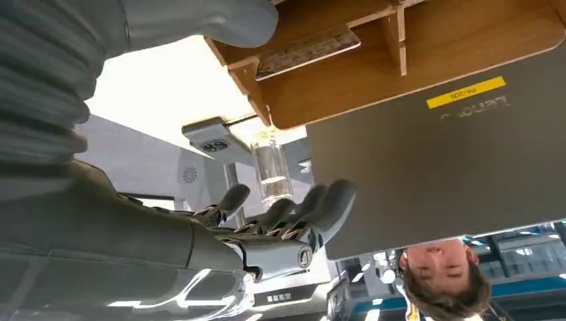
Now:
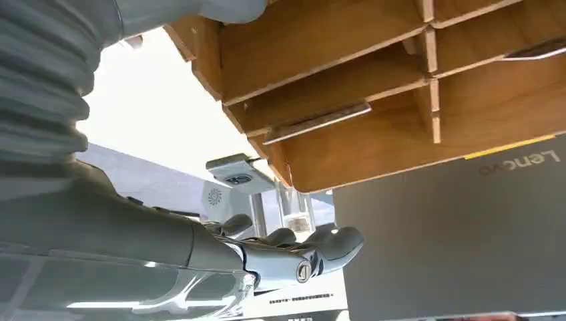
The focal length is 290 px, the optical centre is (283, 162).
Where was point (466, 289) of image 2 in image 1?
[429, 220]
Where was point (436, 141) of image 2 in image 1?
[402, 73]
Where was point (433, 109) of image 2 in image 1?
[400, 39]
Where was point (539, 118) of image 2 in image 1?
[490, 49]
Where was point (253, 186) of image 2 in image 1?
[230, 152]
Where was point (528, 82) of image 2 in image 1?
[482, 18]
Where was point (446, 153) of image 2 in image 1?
[412, 84]
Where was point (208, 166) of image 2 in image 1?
[184, 131]
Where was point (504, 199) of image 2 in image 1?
[462, 141]
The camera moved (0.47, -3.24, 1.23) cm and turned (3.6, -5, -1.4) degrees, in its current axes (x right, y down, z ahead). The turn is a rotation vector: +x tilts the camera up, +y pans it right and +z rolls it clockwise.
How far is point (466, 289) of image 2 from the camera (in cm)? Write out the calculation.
Same point in image 1: (429, 220)
Lens distortion: small
Without the rotation = (429, 220) rotated by (-3.6, 5, 1.4) degrees = (463, 247)
Parallax in y = 247 - 289 = -42 px
Pixels from centre = 247 - 162 = 85 px
Depth = (focal length × move down - pixels from centre × move ahead) / parallax = (290 × (-3.24) - 85 × 1.23) / (-42) = (-939.6 - 104.55) / (-42) = -1044.15 / (-42) = 24.9 cm
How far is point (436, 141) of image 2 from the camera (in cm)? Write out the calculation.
Same point in image 1: (402, 73)
Lens distortion: small
Without the rotation = (402, 73) rotated by (-3.6, 5, 1.4) degrees = (432, 93)
Parallax in y = 93 - 141 = -48 px
Pixels from centre = 93 - 162 = -69 px
Depth = (focal length × move down - pixels from centre × move ahead) / parallax = (290 × (-3.24) - (-69) × 1.23) / (-48) = (-939.6 - (-84.87)) / (-48) = -854.73 / (-48) = 17.8 cm
